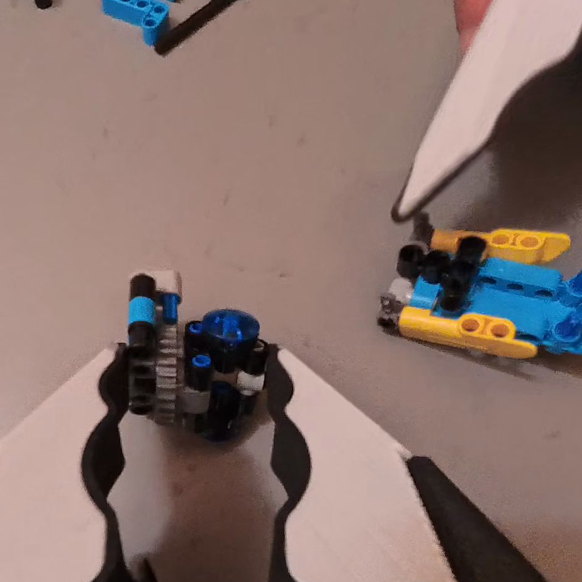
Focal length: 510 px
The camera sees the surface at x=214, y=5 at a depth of 24 cm.
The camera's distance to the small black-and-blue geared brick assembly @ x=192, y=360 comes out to 13 cm.
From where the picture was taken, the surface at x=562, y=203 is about 22 cm away.
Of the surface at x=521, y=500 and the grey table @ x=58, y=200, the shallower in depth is the surface at x=521, y=500.
